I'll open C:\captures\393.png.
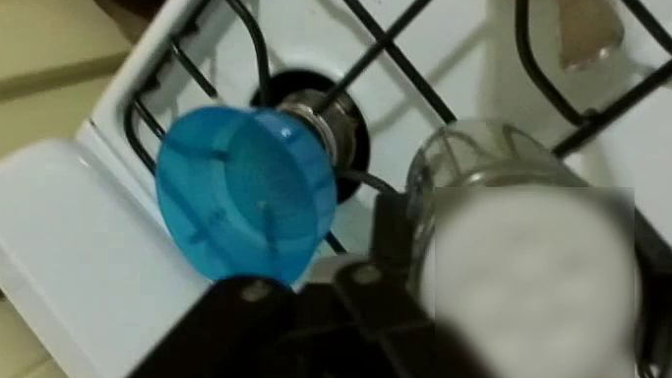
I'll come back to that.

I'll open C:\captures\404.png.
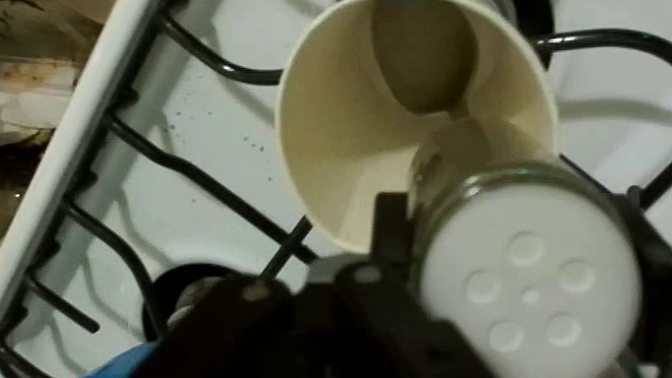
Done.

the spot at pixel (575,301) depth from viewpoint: 129 mm
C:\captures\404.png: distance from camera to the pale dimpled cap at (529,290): 129 mm
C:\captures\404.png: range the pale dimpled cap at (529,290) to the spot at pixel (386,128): 156 mm
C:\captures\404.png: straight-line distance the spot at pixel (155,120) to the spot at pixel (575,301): 300 mm
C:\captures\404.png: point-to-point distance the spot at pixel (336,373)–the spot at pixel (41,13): 546 mm
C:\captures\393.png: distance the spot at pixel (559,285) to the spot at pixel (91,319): 434 mm
